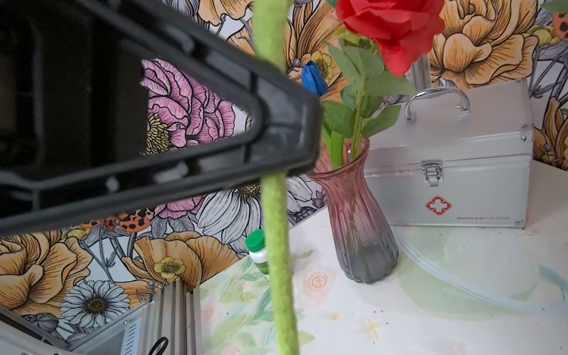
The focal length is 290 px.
The spot at [362, 149] — depth? [metres] A rough figure will do. Answer in a sentence. Answer: Relative to the camera, the spot at [362, 149] sits at a depth of 0.37 m.
Depth reading at the spot at [519, 303]? [metres] A rough figure will do. Answer in a sentence. Answer: The z-distance from the camera to the spot at [519, 303] is 0.32 m.
Next, the distance between the spot at [111, 275] and the spot at [378, 129]. [metres] A rough figure will do. Answer in a sentence. Answer: Measured point to point, the spot at [111, 275] and the spot at [378, 129] are 0.63 m apart.
what is distance between the spot at [354, 164] and the spot at [39, 175]
[metres] A rough figure will do. Answer in a sentence. Answer: The segment joining the spot at [354, 164] and the spot at [39, 175] has a length of 0.32 m.
